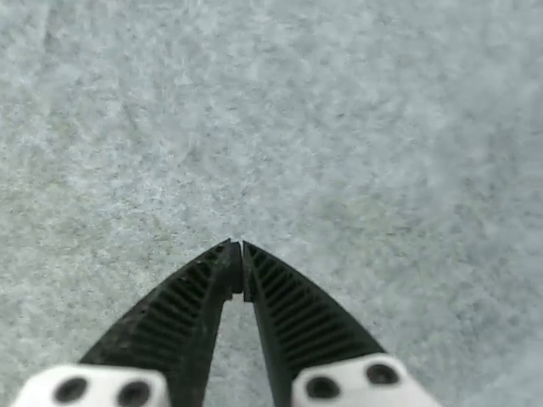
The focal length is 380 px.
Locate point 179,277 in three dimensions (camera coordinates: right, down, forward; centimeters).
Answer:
(-2.5, 2.3, 11.2)

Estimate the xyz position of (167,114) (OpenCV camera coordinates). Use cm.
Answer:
(-4.6, -3.9, 17.9)

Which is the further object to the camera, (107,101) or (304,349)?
(107,101)

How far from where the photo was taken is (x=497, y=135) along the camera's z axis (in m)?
0.194

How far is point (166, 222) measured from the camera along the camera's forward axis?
0.191m

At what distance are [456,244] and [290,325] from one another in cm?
14.8

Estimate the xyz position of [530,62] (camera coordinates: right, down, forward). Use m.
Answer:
(0.127, -0.066, 0.185)

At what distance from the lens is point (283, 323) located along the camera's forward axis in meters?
0.096

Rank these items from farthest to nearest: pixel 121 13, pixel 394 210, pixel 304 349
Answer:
pixel 394 210 > pixel 121 13 > pixel 304 349

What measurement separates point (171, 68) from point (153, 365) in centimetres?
13.4

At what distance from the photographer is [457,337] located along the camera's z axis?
225 mm

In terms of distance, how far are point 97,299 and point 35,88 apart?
0.106m

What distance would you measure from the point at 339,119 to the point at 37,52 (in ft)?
0.455

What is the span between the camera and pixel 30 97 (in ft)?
0.567

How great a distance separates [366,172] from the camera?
0.193 m

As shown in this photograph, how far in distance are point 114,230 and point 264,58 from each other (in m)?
0.110

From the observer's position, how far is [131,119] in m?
0.178

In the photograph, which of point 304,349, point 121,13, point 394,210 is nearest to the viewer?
point 304,349

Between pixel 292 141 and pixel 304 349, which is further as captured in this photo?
pixel 292 141

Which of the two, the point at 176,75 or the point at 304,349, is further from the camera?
the point at 176,75

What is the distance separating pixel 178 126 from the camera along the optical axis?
18.1 centimetres

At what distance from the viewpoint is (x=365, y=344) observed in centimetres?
8.7
